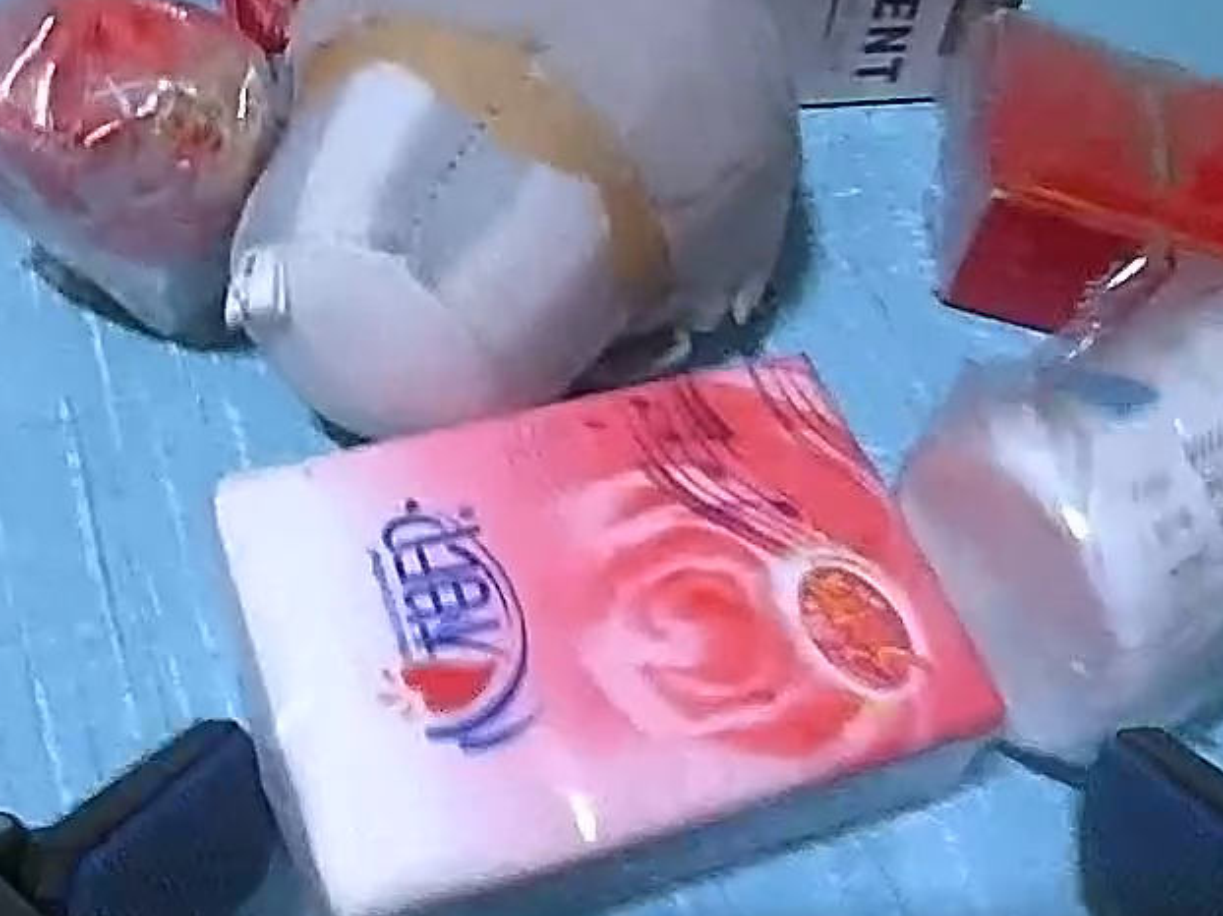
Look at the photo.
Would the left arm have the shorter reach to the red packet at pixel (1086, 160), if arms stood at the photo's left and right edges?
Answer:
no
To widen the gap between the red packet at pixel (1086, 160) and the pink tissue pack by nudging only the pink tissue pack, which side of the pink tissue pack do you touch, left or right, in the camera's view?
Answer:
right
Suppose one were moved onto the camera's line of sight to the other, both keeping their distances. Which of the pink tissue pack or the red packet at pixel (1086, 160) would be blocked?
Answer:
the red packet
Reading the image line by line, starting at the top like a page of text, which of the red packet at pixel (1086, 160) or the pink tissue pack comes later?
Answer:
the pink tissue pack
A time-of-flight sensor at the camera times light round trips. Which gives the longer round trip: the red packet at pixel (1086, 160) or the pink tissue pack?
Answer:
the red packet
